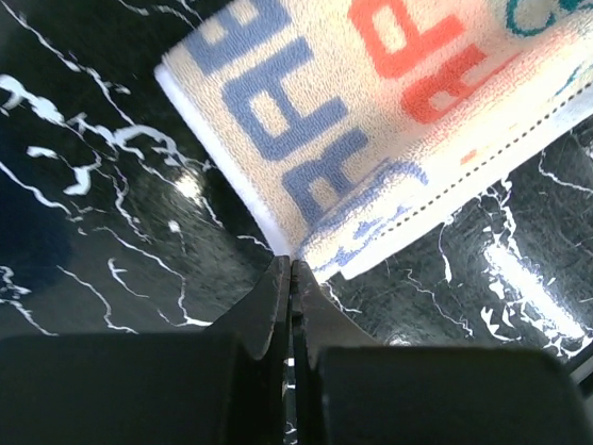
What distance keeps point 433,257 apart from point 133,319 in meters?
0.170

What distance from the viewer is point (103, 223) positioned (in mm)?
204

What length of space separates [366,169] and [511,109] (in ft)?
0.213

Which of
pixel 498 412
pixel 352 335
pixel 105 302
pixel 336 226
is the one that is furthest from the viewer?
pixel 105 302

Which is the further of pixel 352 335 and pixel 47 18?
pixel 47 18

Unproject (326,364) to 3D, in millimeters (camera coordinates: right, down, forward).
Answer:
(2, 11, 33)

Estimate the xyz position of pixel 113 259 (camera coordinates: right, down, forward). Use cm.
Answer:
(-9.3, 1.9, 21.1)

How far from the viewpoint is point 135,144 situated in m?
0.193

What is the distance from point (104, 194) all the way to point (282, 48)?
0.108m

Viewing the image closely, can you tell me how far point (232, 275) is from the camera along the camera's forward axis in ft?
0.733

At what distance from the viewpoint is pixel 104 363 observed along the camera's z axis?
0.033m

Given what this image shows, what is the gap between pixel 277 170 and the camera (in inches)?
7.32

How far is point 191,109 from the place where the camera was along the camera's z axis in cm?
17.8

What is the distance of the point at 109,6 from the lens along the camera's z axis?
17.2 cm

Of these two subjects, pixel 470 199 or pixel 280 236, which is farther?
pixel 470 199

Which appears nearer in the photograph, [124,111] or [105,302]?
[124,111]

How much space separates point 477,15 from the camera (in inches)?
7.07

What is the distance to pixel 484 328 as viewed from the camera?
0.856 feet

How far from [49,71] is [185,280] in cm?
11.6

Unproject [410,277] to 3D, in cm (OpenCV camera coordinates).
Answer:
(6.6, 3.2, 24.0)

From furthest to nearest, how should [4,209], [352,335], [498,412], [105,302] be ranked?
1. [105,302]
2. [4,209]
3. [352,335]
4. [498,412]

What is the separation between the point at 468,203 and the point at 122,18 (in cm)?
19.4

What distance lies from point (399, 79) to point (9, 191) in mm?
188
